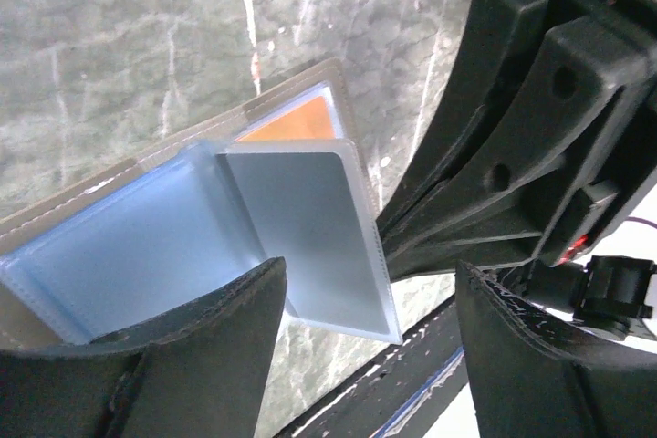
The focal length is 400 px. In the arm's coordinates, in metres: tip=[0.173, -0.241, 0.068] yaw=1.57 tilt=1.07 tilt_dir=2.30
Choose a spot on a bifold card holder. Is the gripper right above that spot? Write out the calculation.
Bifold card holder: at (245, 193)
Where the gripper would land: (271, 239)
Error right in the picture ≈ -0.020 m
Error up in the picture ≈ 0.026 m
Picture right, in the arm's axes = (cos(yaw), sin(yaw)) = (cos(1.57), sin(1.57)) = (0.001, 1.000)
Picture up, in the arm's axes = (-sin(yaw), cos(yaw)) = (-1.000, 0.001)
Move = error right * picture right + error up * picture up = -0.020 * (0.001, 1.000) + 0.026 * (-1.000, 0.001) = (-0.026, -0.020) m
Goal = tip + move = (0.173, -0.241) + (-0.026, -0.020) = (0.147, -0.261) m
Distance to move = sqrt((-0.026)^2 + (-0.020)^2) = 0.033 m
Lined up (within 0.02 m)? 0.033 >= 0.02, so no
